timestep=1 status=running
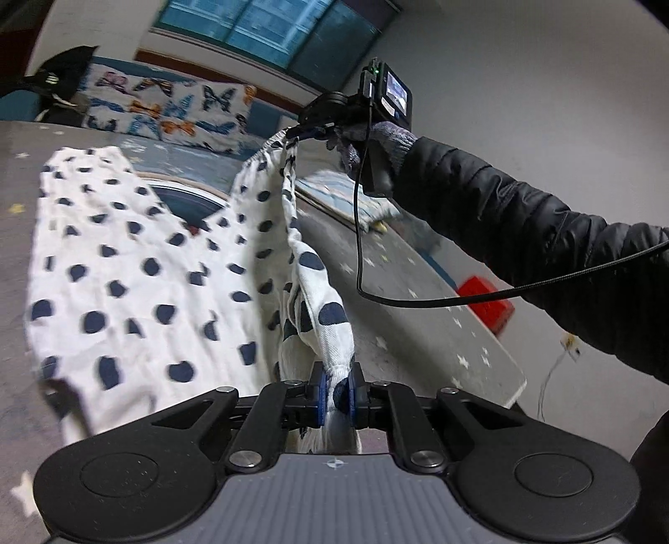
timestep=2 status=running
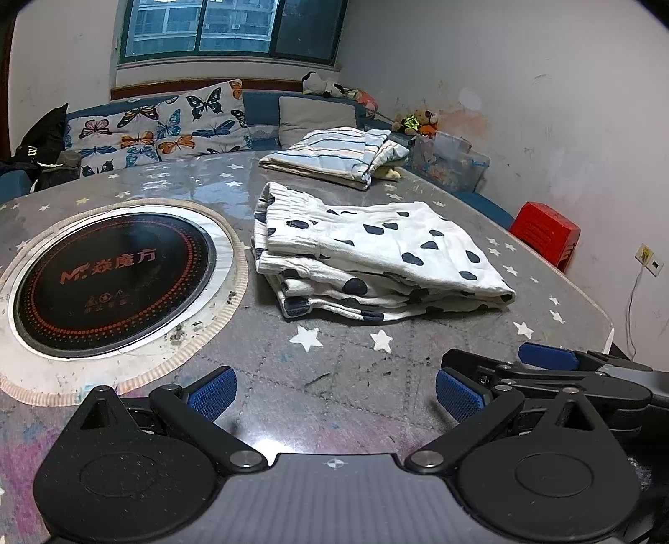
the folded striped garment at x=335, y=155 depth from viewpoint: 51cm
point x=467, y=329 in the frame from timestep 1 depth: 56cm
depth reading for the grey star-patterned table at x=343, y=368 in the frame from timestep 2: 22cm
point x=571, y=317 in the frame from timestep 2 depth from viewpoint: 33cm
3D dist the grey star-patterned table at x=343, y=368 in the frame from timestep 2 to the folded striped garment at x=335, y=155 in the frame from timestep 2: 41cm
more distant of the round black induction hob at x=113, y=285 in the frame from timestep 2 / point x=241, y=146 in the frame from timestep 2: point x=241, y=146 in the frame from timestep 2
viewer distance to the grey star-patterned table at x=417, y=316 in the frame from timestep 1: 48cm
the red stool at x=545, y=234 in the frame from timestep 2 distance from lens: 117cm
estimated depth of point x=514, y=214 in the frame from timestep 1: 29cm
